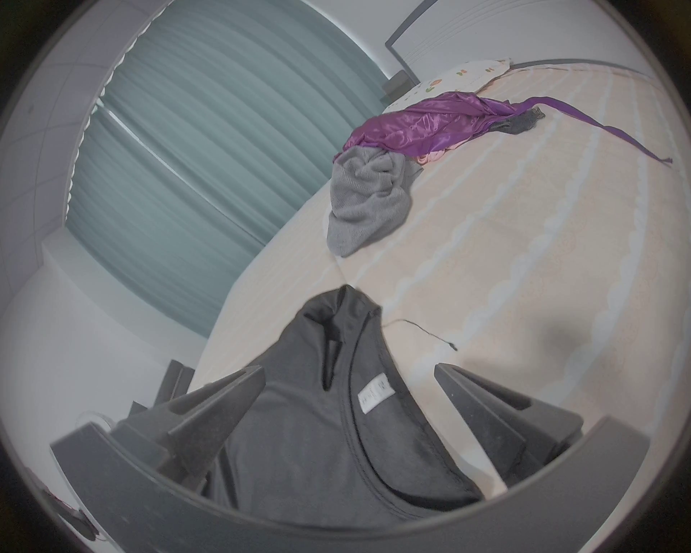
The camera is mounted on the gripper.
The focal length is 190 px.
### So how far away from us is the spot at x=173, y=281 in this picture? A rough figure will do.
1.55 m

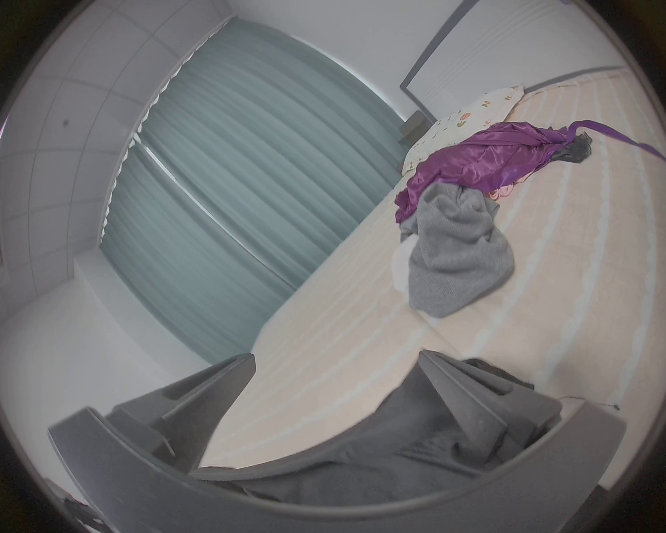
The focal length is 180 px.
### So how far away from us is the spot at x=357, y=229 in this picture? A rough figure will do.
1.06 m

